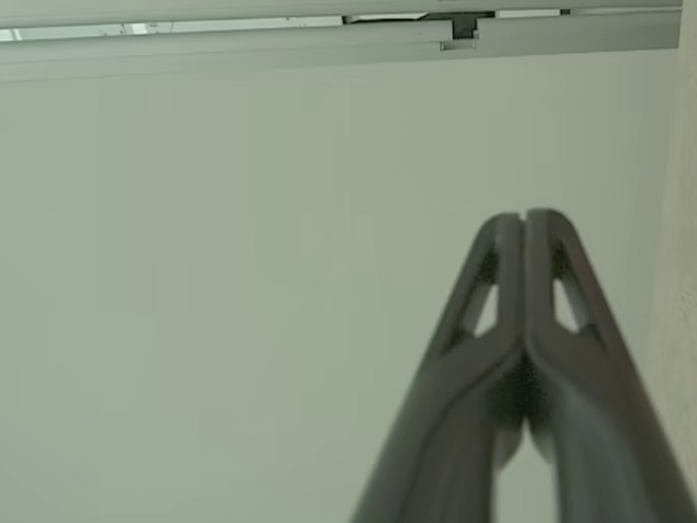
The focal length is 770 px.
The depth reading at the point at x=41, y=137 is eighty-four centimetres.
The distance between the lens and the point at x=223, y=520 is one hundred fourteen centimetres.
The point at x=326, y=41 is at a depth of seventy-five centimetres.
